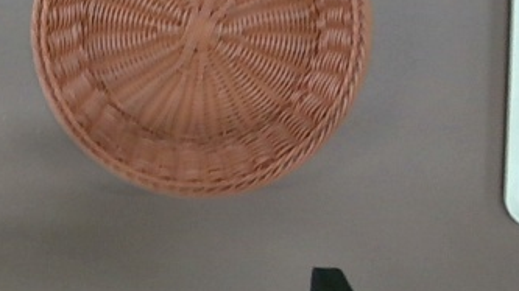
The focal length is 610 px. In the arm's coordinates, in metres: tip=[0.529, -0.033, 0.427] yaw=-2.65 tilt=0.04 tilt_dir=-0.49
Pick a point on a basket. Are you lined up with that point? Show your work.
Basket: at (201, 5)
Spot straight below the gripper: (179, 81)
Error right in the image ≈ 0.023 m
Error up in the image ≈ 0.072 m
Image right, in the arm's axes = (cos(yaw), sin(yaw)) = (cos(-2.65), sin(-2.65)) = (-0.882, -0.472)
Image up, in the arm's axes = (-sin(yaw), cos(yaw)) = (0.472, -0.882)
Move = error right · image right + error up · image up = 0.023 · (-0.882, -0.472) + 0.072 · (0.472, -0.882) = (0.014, -0.074) m
Target = tip + move = (0.529, -0.033) + (0.014, -0.074) = (0.543, -0.107) m
Distance to move = √(0.014² + (-0.074)²) = 0.075 m
Lined up (within 0.02 m)? 0.075 ≥ 0.02, so no
